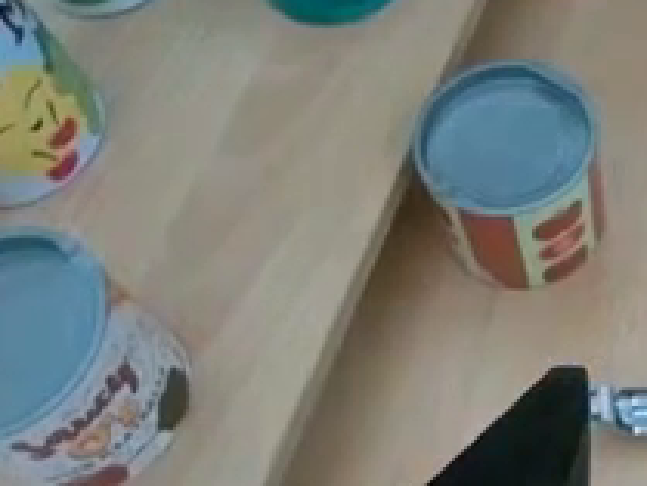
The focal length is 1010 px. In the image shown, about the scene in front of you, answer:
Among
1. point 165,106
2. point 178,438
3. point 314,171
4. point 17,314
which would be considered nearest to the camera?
point 17,314

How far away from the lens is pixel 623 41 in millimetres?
411

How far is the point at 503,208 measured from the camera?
0.325 m

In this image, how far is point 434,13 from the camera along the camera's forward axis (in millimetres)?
385

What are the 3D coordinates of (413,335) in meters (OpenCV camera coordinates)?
(0.034, 0.034, 0.373)

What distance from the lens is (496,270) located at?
1.172ft

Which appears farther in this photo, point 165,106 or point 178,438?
point 165,106

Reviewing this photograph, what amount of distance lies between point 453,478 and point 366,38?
0.325m

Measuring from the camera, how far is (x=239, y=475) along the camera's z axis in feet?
1.050

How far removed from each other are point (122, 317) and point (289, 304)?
0.203 feet

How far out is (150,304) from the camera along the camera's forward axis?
0.358m

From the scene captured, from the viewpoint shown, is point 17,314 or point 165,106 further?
point 165,106

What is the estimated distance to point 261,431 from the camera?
324mm

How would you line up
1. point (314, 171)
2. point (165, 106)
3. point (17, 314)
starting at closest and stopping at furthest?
1. point (17, 314)
2. point (314, 171)
3. point (165, 106)

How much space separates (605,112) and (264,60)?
13.5cm

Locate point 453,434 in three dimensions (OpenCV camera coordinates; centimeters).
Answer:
(4.6, 6.7, 35.1)

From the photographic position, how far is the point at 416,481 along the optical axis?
1.138ft

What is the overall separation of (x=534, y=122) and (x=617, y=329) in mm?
81

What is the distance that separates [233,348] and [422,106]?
0.353 ft

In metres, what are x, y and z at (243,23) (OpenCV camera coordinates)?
(-0.029, -0.086, 0.409)

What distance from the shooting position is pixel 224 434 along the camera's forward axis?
0.328 m

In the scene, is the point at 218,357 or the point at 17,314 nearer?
the point at 17,314

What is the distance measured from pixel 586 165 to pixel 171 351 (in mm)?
143
